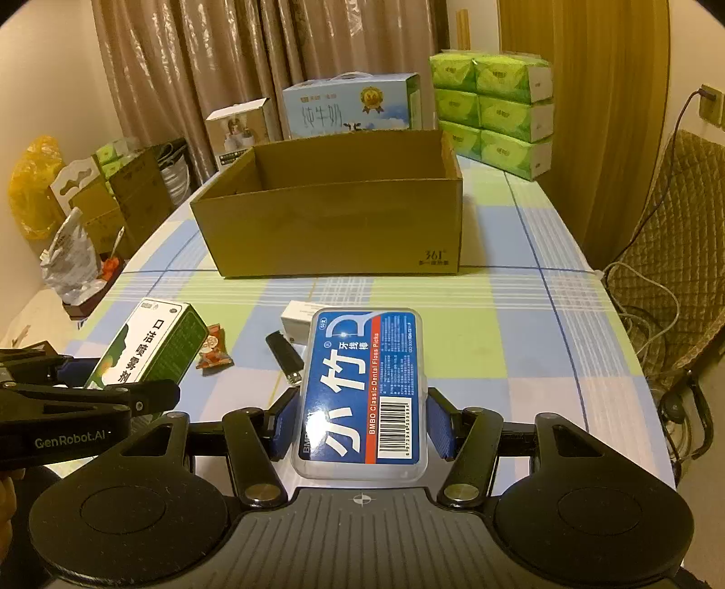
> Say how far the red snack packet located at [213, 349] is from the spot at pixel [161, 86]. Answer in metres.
1.796 metres.
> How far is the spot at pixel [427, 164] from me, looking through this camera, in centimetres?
50.8 centimetres.
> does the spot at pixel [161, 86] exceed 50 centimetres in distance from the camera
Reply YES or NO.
YES.
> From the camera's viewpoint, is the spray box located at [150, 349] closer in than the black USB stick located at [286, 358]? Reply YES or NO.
YES.
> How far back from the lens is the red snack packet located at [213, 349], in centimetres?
34.6 centimetres.
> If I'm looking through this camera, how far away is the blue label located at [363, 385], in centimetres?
12.7 centimetres.
